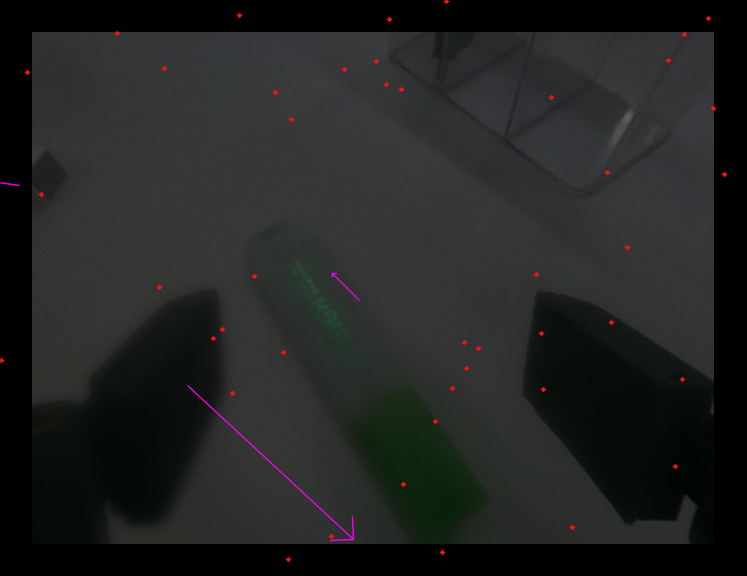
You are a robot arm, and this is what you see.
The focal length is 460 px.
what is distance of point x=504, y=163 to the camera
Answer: ~8.1 inches.
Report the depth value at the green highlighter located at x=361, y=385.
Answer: ~5.8 inches.
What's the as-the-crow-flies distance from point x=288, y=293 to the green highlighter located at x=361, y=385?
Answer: ~1.7 inches.
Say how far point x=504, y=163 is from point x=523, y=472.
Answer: ~5.0 inches.
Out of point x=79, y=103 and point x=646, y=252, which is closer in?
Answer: Point x=646, y=252.
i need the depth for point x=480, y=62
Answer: ~9.2 inches.
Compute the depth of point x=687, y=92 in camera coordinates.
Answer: ~7.0 inches.
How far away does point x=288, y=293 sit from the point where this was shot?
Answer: ~6.4 inches.
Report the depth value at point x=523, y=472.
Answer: ~5.8 inches.
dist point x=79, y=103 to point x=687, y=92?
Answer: ~11.0 inches.
